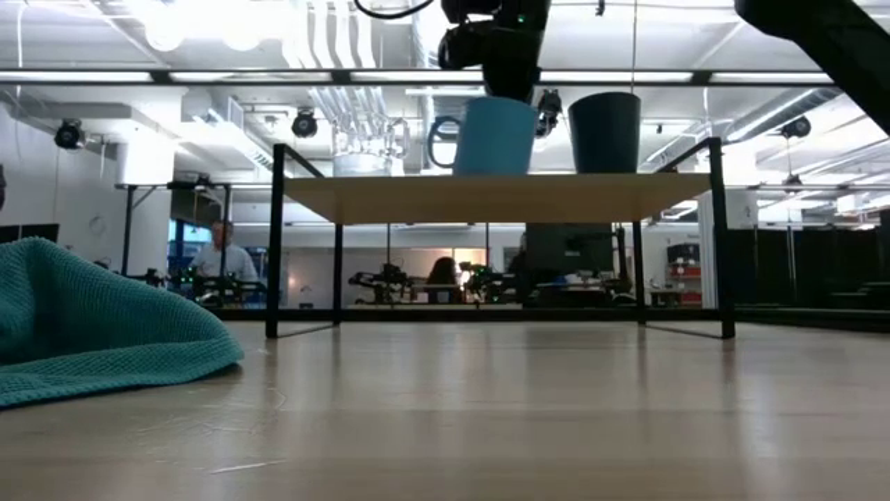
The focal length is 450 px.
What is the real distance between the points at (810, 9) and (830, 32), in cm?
2.8
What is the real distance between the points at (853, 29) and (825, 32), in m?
0.020
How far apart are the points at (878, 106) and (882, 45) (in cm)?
5.2
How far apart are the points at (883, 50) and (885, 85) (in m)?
0.032
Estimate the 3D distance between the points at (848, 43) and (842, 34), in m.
0.011
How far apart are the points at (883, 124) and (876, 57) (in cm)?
6.1
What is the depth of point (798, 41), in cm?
44.4
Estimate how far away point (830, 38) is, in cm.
40.9
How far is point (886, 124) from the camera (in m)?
0.411
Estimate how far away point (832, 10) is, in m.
0.411
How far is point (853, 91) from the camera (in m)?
0.422
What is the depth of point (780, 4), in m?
0.426
